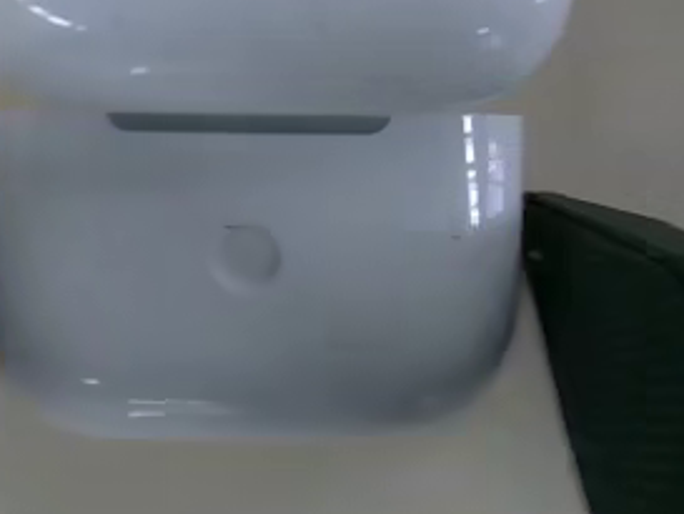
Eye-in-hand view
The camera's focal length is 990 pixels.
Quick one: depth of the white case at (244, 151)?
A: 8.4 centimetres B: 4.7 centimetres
A
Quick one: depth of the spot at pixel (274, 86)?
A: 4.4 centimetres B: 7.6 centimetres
B
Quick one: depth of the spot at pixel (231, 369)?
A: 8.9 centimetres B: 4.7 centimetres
A
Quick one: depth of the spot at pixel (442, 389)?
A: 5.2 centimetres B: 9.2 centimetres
B
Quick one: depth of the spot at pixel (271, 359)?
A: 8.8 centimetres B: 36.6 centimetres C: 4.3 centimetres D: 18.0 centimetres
A
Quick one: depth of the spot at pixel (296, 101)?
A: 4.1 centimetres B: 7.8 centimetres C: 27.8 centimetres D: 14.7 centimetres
B
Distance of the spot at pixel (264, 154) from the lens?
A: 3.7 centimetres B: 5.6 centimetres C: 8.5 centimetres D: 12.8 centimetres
C
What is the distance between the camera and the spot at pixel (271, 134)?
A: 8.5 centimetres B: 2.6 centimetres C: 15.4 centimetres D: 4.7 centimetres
A
